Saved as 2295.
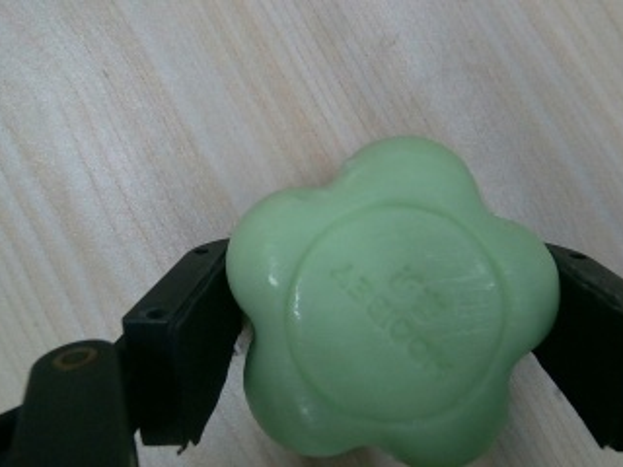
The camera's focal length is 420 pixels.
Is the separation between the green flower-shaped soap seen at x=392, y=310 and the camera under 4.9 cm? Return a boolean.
false

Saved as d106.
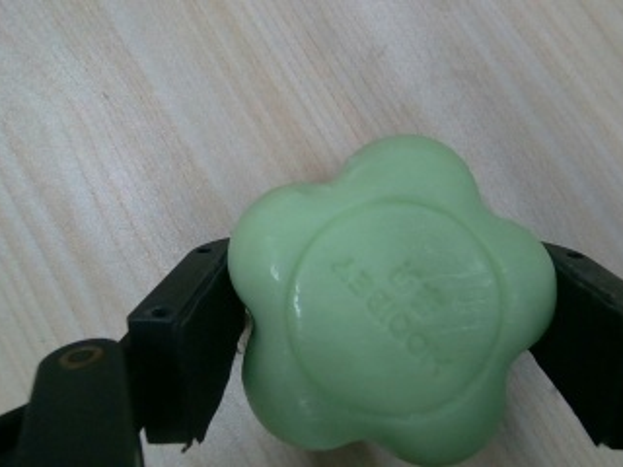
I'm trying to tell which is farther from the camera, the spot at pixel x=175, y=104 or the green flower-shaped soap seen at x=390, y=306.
spot at pixel x=175, y=104

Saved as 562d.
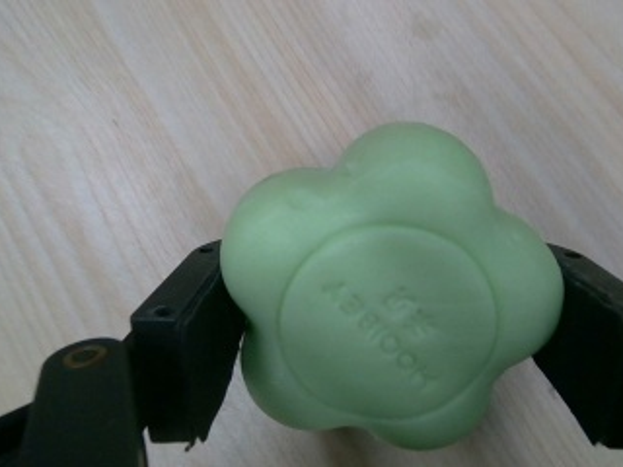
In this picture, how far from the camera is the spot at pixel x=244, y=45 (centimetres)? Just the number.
12.6

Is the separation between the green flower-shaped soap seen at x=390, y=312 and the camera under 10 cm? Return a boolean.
true

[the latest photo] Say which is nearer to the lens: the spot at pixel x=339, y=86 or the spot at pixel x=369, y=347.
spot at pixel x=369, y=347

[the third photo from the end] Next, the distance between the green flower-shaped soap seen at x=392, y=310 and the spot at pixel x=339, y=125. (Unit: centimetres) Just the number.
6.1

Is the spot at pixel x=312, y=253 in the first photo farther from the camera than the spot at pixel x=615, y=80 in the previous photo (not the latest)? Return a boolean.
false

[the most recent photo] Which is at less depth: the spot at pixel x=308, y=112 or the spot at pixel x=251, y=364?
spot at pixel x=251, y=364

